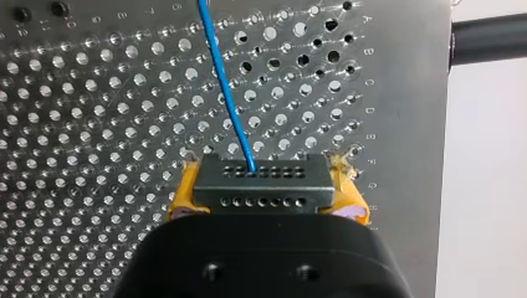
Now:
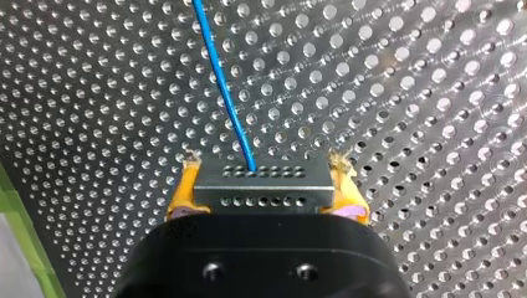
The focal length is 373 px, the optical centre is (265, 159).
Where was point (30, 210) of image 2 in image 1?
out of view
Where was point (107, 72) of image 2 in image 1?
out of view
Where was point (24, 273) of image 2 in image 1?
out of view
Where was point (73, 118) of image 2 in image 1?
out of view
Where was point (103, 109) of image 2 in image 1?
out of view
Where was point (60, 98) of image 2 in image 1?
out of view
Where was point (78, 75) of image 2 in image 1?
out of view
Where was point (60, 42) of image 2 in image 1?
out of view
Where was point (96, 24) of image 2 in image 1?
out of view
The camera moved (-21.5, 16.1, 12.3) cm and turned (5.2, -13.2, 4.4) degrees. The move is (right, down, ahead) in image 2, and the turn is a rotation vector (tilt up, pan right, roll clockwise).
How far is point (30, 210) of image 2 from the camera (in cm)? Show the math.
In image 1: out of view, so can't triangulate
Depth by eye ≈ 44.3 cm
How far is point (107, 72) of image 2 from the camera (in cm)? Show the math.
In image 1: out of view, so can't triangulate
Depth by eye ≈ 33.8 cm
